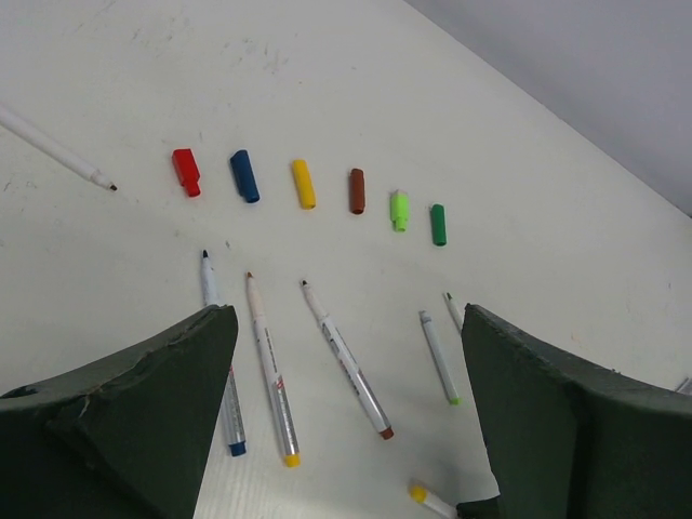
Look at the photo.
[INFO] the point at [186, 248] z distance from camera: 0.290 m
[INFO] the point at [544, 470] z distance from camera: 0.086 m
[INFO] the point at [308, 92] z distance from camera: 0.401 m
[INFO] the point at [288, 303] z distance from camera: 0.314 m
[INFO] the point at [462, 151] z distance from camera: 0.492 m
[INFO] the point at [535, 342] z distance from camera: 0.106 m
